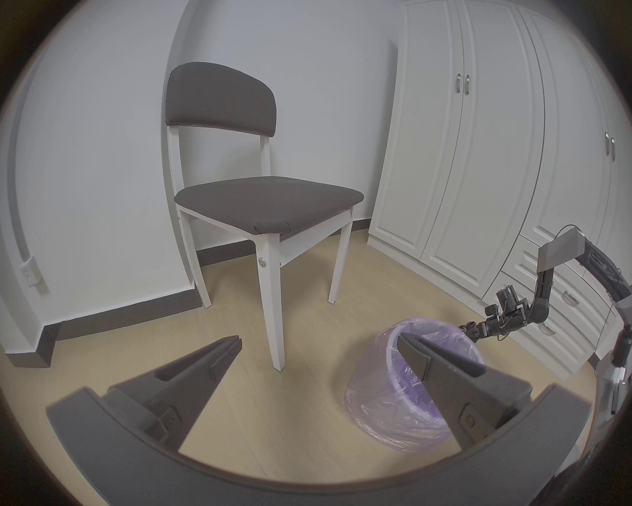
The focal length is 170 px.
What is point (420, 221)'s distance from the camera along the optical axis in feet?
2.731

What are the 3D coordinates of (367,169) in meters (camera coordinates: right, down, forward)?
(0.372, -0.617, 1.132)

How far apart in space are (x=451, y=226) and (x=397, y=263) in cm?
39.5

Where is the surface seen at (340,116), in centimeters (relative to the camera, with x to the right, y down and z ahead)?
(14.0, -80.2, 81.3)

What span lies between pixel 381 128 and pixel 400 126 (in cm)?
33.0

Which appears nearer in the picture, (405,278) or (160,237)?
(160,237)

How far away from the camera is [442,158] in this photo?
25.26 inches

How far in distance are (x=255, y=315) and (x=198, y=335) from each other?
208mm

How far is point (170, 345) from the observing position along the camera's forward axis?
0.400 m

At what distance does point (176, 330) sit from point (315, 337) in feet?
1.573

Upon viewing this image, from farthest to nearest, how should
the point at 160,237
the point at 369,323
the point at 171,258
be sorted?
the point at 369,323 → the point at 171,258 → the point at 160,237

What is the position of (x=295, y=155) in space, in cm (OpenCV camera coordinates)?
(-10.5, -51.3, 80.7)

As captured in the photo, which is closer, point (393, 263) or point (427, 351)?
point (427, 351)

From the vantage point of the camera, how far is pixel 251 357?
0.439m

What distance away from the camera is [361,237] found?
1292 millimetres

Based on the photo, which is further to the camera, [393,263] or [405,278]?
[393,263]

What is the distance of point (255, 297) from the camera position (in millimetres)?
649

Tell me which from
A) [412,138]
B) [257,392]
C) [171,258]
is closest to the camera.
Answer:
[257,392]

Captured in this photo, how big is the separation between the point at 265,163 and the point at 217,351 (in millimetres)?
662

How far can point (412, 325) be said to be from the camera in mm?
315

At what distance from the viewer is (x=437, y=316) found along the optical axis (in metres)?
0.643

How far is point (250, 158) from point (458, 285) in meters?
1.210

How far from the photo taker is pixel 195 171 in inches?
22.60
